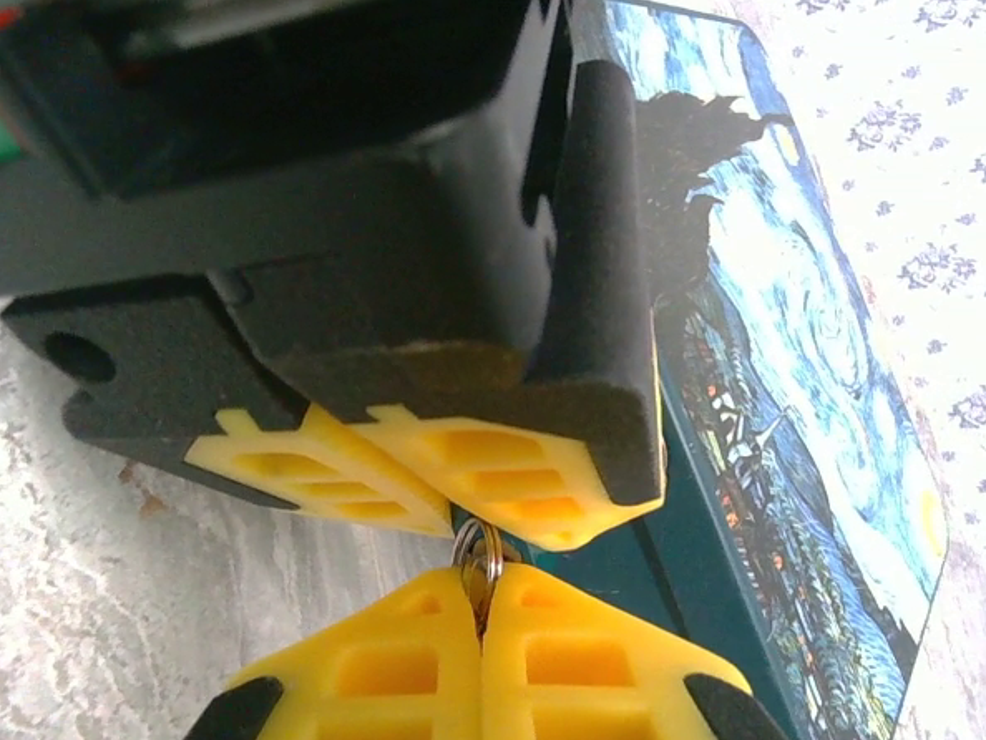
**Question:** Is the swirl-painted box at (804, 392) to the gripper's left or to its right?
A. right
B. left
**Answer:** A. right

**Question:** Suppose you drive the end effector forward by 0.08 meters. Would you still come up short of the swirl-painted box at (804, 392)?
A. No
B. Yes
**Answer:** A. No

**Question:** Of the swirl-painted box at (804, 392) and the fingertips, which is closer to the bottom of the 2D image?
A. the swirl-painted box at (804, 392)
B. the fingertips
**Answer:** B. the fingertips

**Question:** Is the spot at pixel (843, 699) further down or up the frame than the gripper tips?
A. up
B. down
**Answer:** B. down

